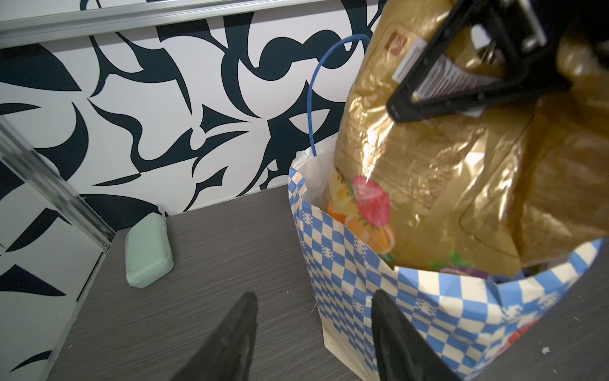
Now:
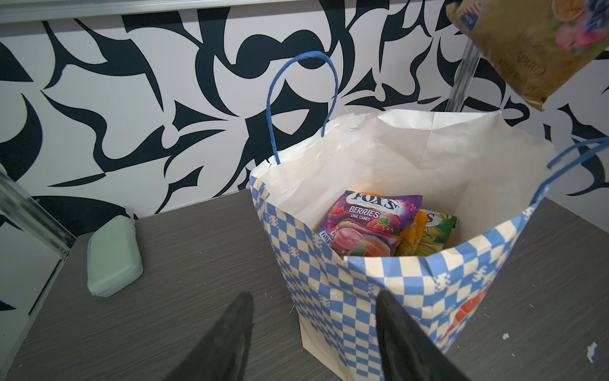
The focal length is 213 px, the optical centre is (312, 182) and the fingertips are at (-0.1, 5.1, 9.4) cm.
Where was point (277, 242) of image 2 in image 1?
[310, 240]
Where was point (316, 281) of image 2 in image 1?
[350, 285]
